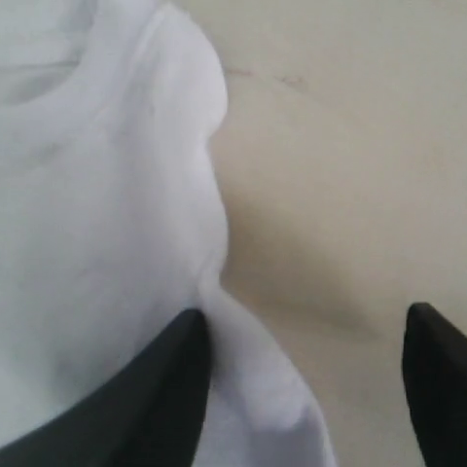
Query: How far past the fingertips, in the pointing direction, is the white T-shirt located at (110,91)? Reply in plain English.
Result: I'd say 3.7 cm.
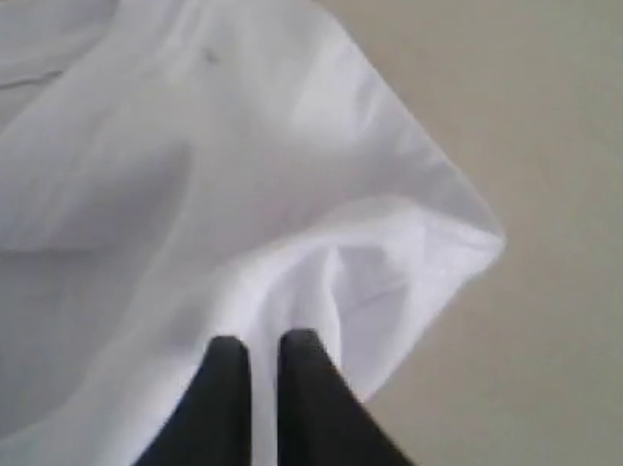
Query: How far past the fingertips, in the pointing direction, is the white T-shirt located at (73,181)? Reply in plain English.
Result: I'd say 7.3 cm.
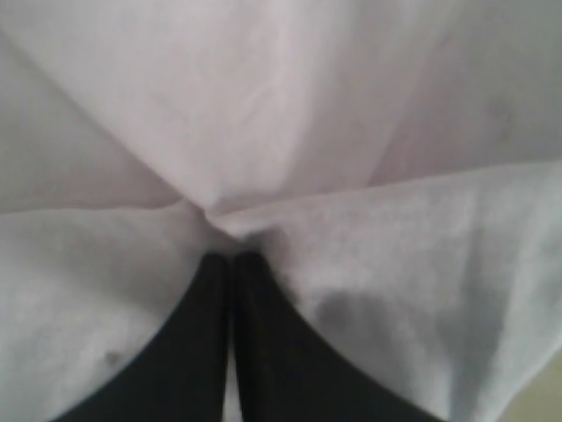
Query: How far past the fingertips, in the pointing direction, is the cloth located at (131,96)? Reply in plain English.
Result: I'd say 0.7 cm.
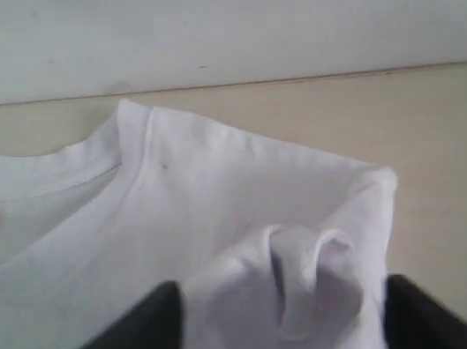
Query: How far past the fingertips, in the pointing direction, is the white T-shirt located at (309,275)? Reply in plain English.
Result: I'd say 1.1 cm.
